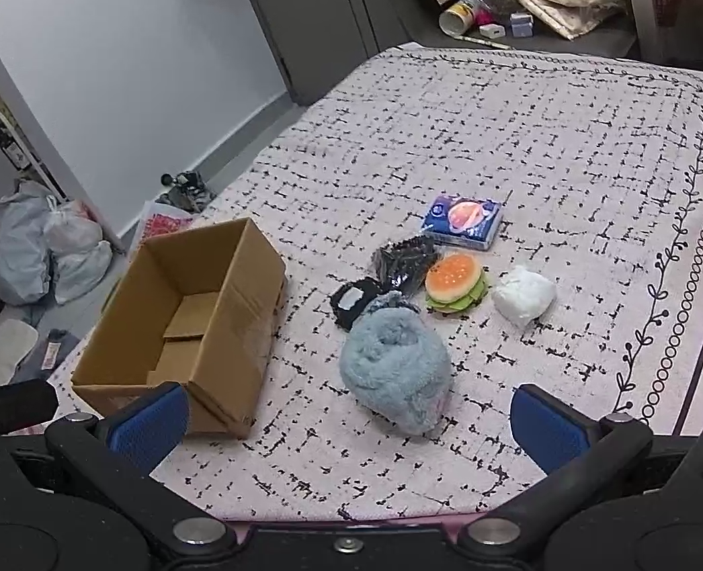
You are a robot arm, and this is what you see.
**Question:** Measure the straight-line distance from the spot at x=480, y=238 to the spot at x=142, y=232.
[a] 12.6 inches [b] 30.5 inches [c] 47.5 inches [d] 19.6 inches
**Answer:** c

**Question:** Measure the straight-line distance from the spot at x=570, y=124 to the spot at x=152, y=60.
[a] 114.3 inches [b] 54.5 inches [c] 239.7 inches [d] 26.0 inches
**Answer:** b

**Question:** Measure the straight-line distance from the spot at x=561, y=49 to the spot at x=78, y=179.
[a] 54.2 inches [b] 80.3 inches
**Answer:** a

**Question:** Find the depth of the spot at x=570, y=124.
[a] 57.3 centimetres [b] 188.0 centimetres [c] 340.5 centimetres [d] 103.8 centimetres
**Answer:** a

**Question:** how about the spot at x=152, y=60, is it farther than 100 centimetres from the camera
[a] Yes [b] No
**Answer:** a

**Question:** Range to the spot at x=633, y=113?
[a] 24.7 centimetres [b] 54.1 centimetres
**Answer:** b

